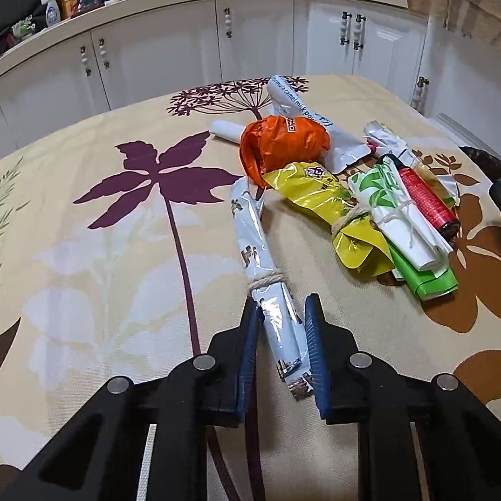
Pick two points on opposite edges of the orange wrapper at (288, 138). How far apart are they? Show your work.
True span ≈ 5.6 cm
Edge pixels: (242, 165), (317, 123)
Span in pixels = √((317 − 242)² + (165 − 123)²) = 86 px
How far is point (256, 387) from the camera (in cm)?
11.0
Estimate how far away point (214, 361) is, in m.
0.078
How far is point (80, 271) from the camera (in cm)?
14.4
